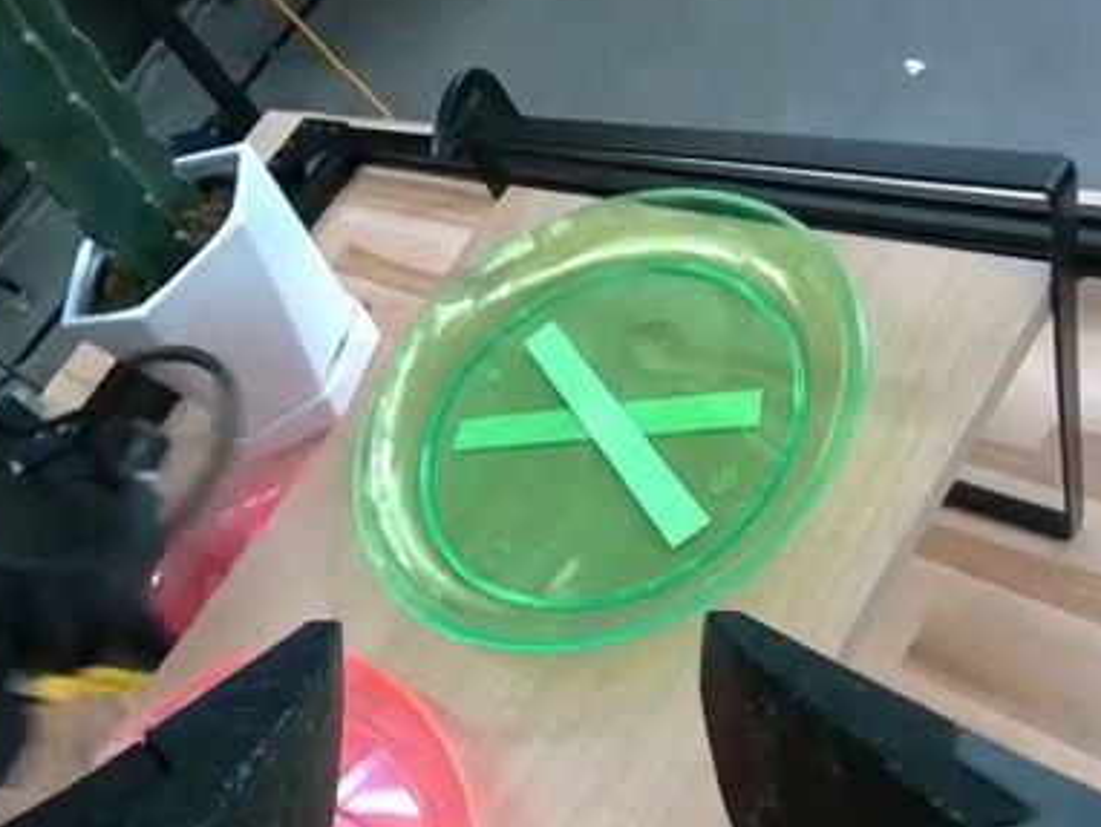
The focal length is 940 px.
> Is the 9 centimeters finger gap too small to fit the translucent neon-green plastic plate at (612, 422)? Reply YES or NO.
YES.
> Direction check: does moving the white pot at (255, 304) to the translucent neon-green plastic plate at (612, 422) mean going left or right in the image?
right
> compared to the white pot at (255, 304), is the translucent neon-green plastic plate at (612, 422) farther from or closer to the camera?
closer
